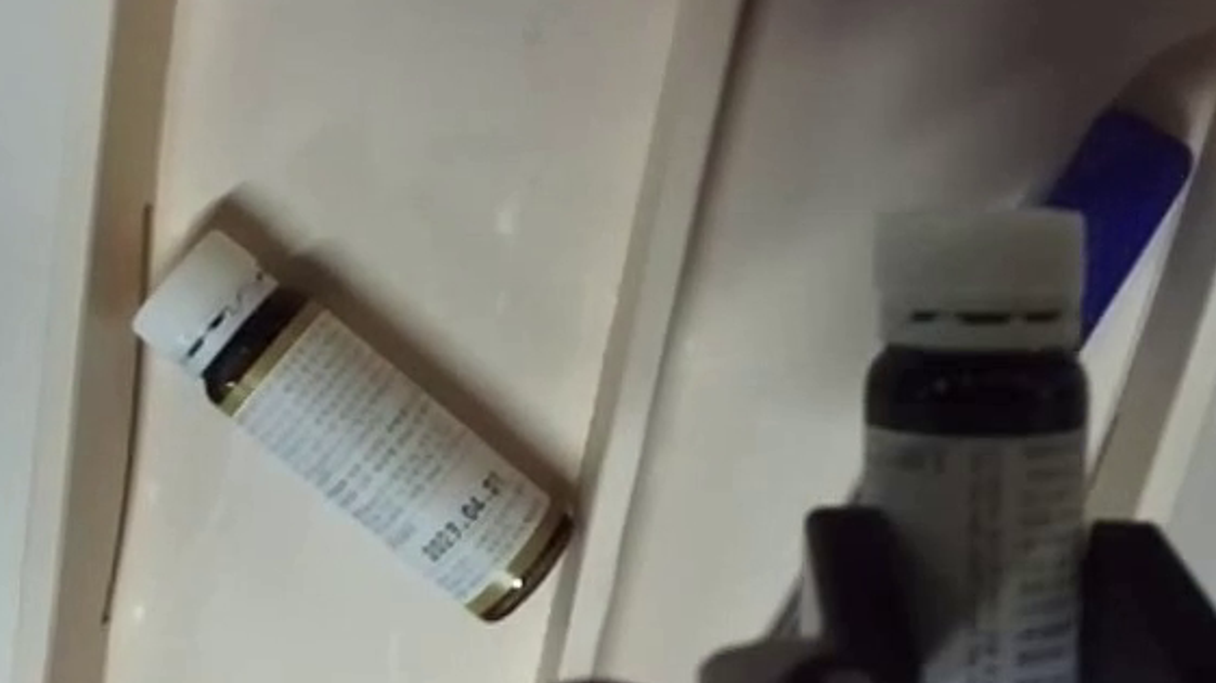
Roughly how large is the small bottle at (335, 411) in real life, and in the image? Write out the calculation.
Physical size: about 7.8 cm
Endpoints: (167, 273), (540, 580)
Apparent size = sqrt((540 - 167)^2 + (580 - 273)^2) = 483 px
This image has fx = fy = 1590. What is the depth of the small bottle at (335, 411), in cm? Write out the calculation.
Distance from the camera = focal length * physical size / apparent size = 1590 * 7.8 / 483 = 25.7 cm
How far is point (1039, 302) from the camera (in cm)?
16.6
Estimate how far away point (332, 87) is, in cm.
25.9
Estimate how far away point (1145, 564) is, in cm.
15.6
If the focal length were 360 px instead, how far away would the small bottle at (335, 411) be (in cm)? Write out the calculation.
Distance from the camera = focal length * physical size / apparent size = 360 * 7.8 / 483 = 5.8 cm
